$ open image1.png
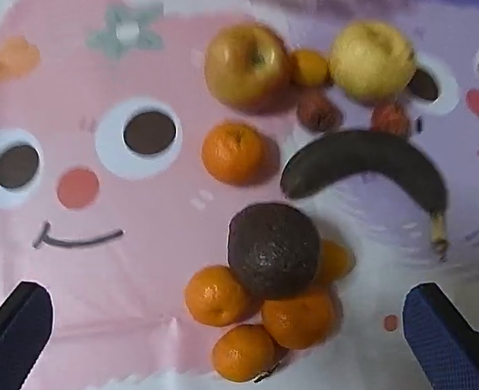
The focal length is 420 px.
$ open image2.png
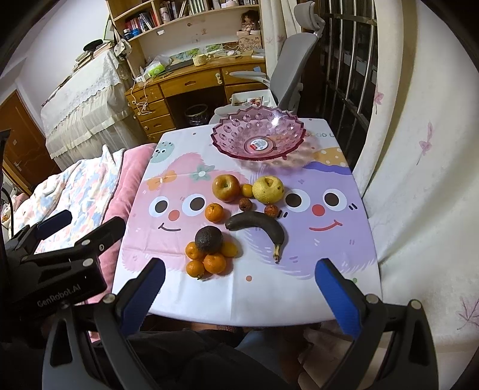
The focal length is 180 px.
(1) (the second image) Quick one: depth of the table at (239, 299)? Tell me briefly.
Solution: The camera is 0.332 m from the table at (239, 299).
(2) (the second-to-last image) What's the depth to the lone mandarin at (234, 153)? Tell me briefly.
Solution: I'd estimate 0.277 m.
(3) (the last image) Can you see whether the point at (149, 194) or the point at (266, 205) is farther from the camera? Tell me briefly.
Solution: My answer is the point at (149, 194).
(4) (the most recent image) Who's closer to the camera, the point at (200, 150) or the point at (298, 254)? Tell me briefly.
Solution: Going with the point at (298, 254).
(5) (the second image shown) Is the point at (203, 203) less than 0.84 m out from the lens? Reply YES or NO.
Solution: YES
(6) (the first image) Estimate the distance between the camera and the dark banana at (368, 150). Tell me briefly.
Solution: It's 0.299 m away.
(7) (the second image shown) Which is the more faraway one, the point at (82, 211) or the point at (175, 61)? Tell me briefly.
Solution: The farther one is the point at (175, 61).
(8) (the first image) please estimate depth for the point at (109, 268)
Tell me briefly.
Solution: About 0.282 m from the camera.
